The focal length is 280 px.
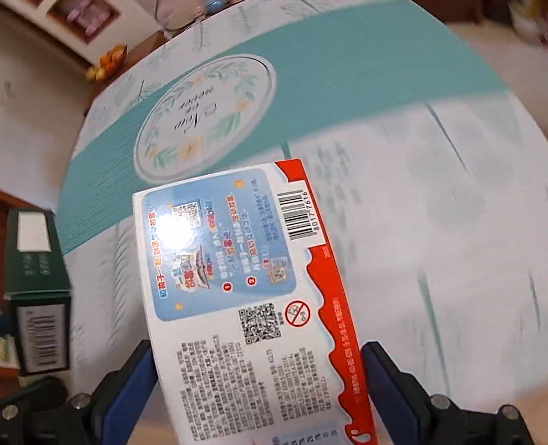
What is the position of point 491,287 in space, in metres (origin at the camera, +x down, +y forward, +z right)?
(0.031, 0.123, 0.128)

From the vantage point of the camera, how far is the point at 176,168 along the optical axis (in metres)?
0.269

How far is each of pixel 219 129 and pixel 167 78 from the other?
0.690 feet

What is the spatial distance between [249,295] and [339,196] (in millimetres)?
105

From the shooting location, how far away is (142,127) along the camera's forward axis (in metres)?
0.342

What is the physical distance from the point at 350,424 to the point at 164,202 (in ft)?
0.412

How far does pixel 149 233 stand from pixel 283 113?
6.73 inches

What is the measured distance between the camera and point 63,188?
1.382 feet

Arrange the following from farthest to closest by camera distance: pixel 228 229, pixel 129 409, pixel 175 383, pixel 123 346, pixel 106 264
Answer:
pixel 106 264
pixel 123 346
pixel 228 229
pixel 175 383
pixel 129 409

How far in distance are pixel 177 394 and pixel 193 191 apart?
0.088m

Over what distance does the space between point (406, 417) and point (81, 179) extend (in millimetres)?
507

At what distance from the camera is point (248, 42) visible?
0.321 metres

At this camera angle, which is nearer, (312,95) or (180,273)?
(180,273)

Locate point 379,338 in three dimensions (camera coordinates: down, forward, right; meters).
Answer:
(0.064, 0.141, 0.061)

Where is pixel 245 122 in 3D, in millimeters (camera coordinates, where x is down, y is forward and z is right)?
(-95, 252, -26)

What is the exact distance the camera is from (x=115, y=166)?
33.7 centimetres

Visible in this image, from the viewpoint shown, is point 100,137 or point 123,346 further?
point 100,137

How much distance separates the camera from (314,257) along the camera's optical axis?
11.4 centimetres

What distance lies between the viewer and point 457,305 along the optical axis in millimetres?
128

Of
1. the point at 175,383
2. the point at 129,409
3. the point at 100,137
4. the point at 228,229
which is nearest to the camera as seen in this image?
the point at 129,409

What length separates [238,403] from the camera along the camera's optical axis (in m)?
0.089

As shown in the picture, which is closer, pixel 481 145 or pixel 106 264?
pixel 481 145

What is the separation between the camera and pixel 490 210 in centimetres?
13.8
